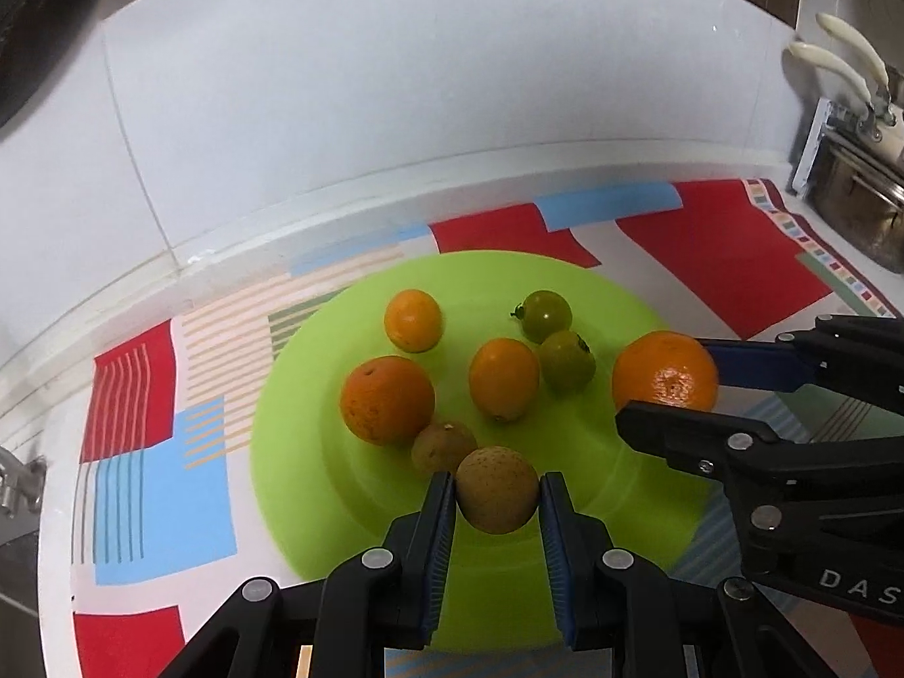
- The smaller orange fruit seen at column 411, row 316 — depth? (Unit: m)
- Close to 0.20 metres.
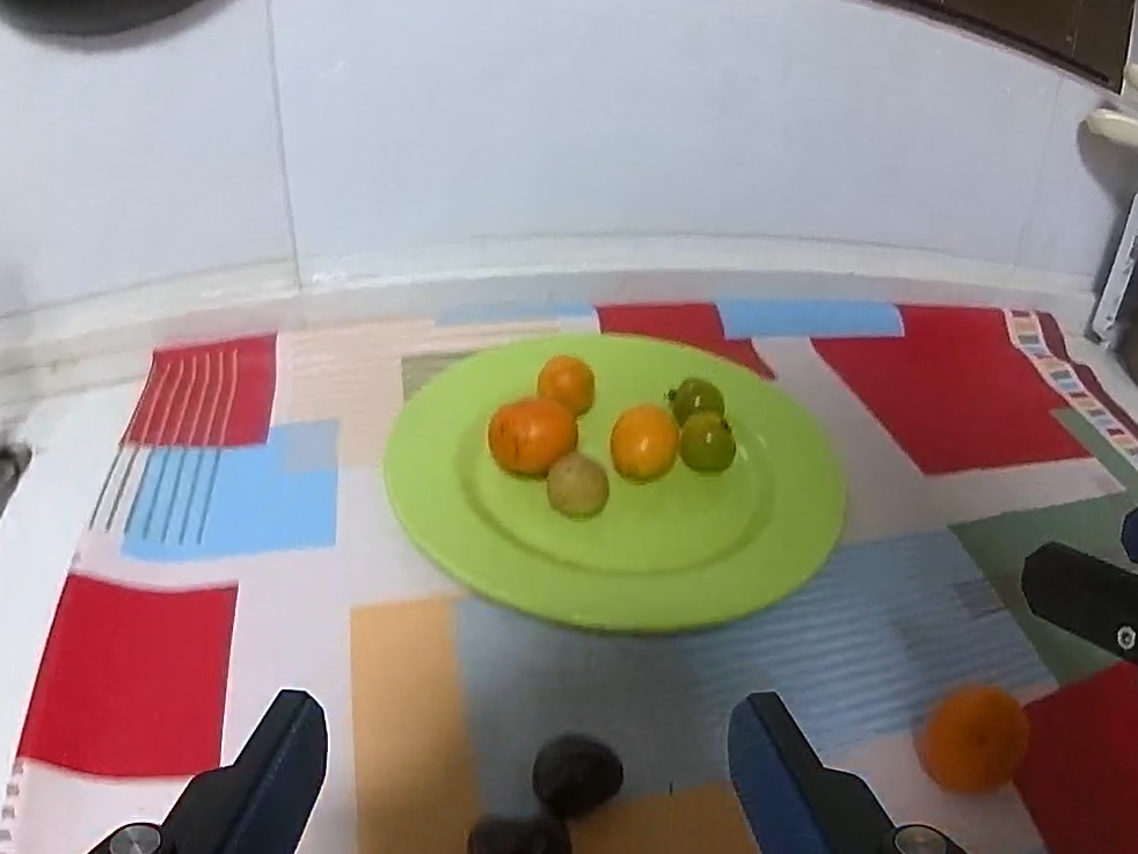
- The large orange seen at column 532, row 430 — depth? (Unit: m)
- Close to 0.32 metres.
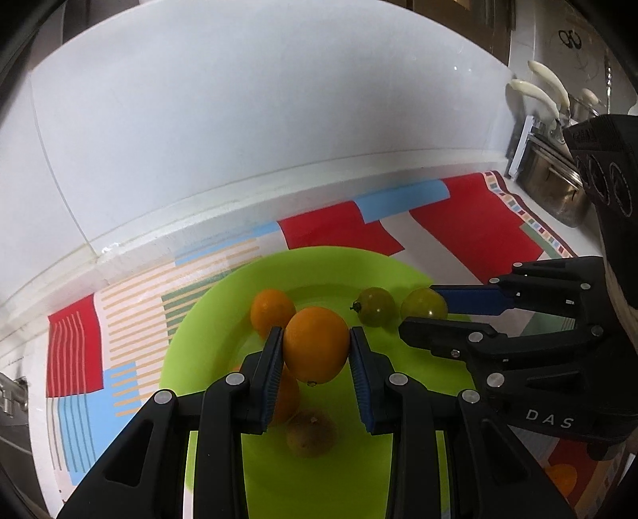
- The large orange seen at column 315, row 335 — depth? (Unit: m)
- Close to 0.10 metres.
